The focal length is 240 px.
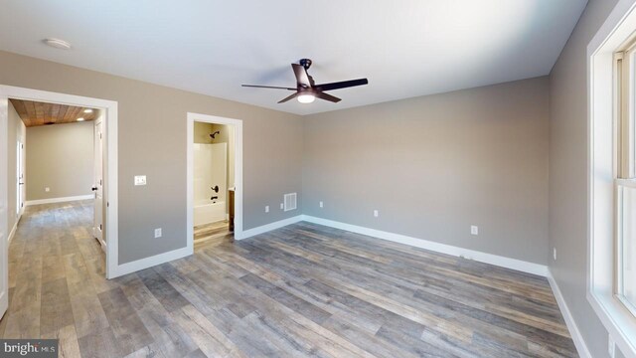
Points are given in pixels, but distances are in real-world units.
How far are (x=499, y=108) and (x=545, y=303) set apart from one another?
2337 mm

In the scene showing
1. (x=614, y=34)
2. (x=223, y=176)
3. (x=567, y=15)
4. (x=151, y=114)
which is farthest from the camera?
(x=223, y=176)

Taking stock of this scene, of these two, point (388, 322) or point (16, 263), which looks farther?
point (16, 263)

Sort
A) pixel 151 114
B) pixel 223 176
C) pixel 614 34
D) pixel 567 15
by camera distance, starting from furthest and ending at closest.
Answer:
1. pixel 223 176
2. pixel 151 114
3. pixel 567 15
4. pixel 614 34

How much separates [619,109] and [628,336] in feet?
4.15

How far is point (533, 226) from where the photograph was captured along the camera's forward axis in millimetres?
3049

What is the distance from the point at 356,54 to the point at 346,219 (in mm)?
3322

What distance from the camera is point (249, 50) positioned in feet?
7.61

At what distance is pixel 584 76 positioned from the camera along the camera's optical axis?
1.70m

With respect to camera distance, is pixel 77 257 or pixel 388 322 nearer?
pixel 388 322

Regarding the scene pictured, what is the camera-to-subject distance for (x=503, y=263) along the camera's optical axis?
3256 mm

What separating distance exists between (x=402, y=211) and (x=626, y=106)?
2971 mm

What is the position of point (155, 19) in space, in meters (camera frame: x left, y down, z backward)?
(1.23, -1.21, -1.83)

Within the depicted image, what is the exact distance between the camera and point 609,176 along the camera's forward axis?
150 cm

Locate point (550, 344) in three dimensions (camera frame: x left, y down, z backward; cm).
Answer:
(-181, 129, -188)

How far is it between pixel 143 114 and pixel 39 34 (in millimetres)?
1238

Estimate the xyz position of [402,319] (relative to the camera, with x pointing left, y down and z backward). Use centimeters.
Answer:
(-77, 128, -219)

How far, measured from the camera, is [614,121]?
4.86ft

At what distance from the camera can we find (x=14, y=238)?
4332mm

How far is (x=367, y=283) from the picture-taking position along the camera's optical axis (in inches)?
112

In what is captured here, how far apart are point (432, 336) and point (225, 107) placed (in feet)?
13.5

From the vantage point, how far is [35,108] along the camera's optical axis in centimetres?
483

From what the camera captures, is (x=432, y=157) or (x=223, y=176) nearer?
(x=432, y=157)
